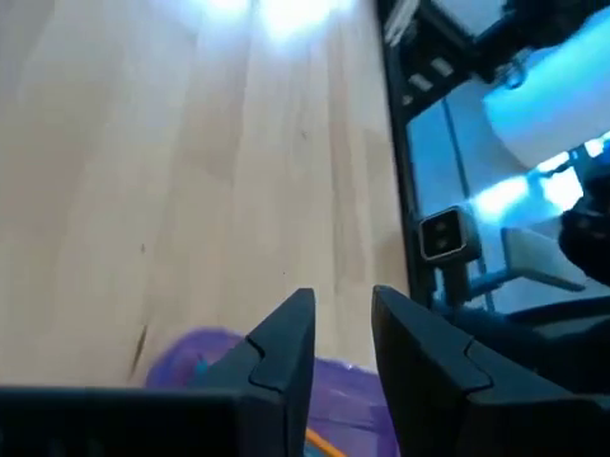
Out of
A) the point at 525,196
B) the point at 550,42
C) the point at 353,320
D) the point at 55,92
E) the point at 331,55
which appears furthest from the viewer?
the point at 525,196

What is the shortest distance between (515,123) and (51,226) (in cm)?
338.8

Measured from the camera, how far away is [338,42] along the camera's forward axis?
19.21 inches

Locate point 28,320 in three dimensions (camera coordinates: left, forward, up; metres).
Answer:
(0.130, 0.187, -0.043)

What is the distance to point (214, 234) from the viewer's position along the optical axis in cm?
27.1

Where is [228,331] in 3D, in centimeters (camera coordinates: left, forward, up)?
(4.7, 24.9, -6.3)

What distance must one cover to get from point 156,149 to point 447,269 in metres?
0.268

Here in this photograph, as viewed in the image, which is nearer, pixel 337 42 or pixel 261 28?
pixel 261 28

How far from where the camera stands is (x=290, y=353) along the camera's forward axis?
6.8 centimetres

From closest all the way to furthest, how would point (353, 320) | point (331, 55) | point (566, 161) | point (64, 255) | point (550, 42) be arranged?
point (64, 255)
point (353, 320)
point (331, 55)
point (550, 42)
point (566, 161)

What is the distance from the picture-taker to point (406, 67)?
2.335 ft

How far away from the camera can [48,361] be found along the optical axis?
0.186 metres

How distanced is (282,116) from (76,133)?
0.177 m

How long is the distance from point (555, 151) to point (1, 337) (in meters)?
3.559

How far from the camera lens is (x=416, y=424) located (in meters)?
0.074

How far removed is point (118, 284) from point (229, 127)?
15.4cm

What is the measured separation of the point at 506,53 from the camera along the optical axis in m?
0.709

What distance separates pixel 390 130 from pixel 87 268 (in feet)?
1.217

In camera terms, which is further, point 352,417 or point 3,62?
point 352,417

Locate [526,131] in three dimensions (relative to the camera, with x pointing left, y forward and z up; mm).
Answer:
(-1604, 3021, 704)

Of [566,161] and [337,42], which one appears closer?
[337,42]

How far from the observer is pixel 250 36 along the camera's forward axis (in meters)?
0.385

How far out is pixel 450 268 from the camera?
1.234ft
